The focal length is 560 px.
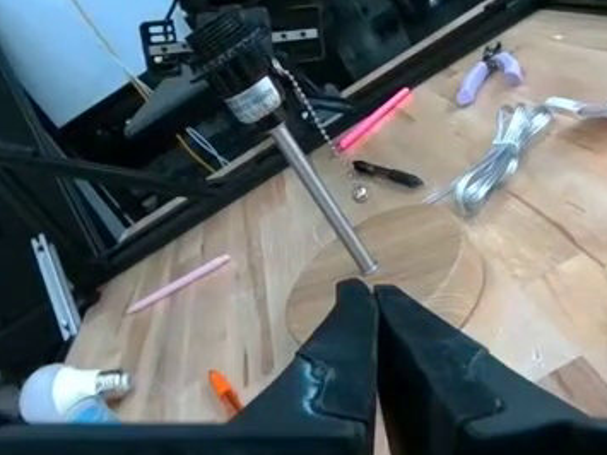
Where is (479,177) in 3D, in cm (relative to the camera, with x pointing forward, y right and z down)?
(41.8, 13.4, -3.8)

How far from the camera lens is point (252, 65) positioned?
29.6 cm

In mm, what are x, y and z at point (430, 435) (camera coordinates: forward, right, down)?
(68, 16, 26)

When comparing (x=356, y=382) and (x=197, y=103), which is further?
(x=197, y=103)

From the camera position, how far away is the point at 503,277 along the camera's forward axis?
341 mm

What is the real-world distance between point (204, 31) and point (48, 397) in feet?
0.990

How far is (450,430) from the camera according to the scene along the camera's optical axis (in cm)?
6.1

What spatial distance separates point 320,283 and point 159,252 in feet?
1.227

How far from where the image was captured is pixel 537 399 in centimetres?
6.3

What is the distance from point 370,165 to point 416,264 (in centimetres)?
22.5

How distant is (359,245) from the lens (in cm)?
36.0

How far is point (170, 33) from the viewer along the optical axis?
0.542 meters

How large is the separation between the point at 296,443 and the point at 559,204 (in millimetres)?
372

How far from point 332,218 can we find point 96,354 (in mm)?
338

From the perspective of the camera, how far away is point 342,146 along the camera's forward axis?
0.637m

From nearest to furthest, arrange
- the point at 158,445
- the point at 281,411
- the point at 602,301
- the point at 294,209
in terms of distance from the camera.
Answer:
the point at 158,445 → the point at 281,411 → the point at 602,301 → the point at 294,209

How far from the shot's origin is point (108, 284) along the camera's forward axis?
712 millimetres

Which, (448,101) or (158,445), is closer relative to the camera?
(158,445)

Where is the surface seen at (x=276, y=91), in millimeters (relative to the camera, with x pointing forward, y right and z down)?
(308, -15, -76)

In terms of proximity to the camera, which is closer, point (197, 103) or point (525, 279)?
point (525, 279)

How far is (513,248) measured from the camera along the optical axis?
1.164 feet

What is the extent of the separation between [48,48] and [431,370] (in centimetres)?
236.6

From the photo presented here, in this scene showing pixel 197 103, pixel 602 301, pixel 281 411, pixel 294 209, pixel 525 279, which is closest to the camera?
pixel 281 411
